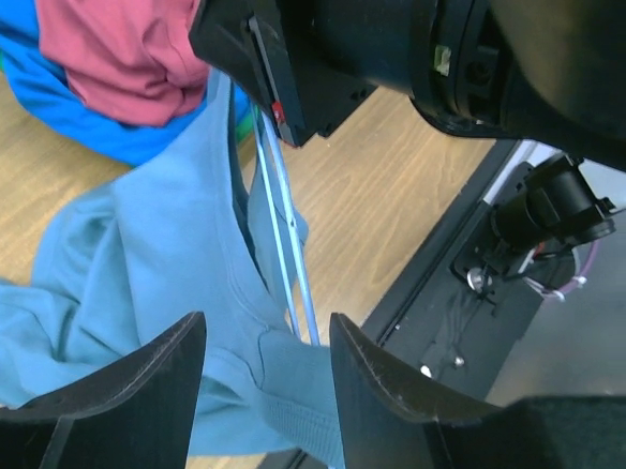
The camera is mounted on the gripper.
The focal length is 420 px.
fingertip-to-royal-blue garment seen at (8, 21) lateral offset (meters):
0.227 to the left
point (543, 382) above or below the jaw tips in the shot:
below
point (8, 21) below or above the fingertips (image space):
above
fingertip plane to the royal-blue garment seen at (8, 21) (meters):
0.298
